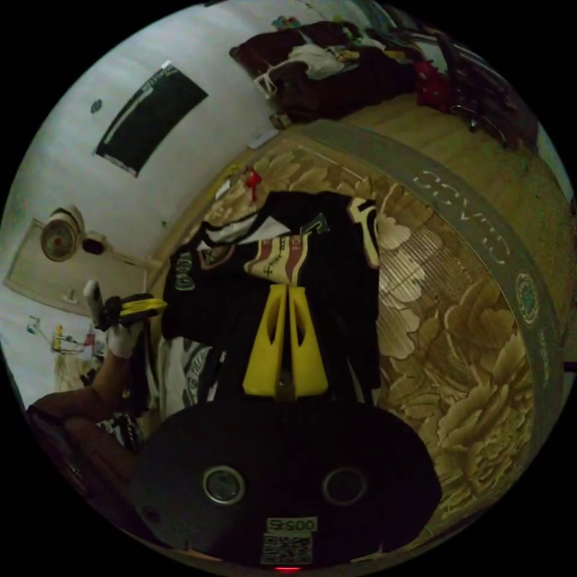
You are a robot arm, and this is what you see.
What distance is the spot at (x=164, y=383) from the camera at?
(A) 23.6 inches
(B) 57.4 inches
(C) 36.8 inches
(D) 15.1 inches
(D)

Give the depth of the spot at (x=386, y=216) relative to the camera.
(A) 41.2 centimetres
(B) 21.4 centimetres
(B)

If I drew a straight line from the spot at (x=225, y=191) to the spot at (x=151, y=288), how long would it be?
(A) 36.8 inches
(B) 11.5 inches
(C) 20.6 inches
(C)

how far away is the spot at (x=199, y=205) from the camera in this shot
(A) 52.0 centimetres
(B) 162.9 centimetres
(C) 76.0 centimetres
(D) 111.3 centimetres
(B)

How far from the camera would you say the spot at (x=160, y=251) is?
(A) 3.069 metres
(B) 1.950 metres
(B)

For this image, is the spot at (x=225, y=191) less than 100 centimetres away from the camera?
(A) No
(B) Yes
(B)

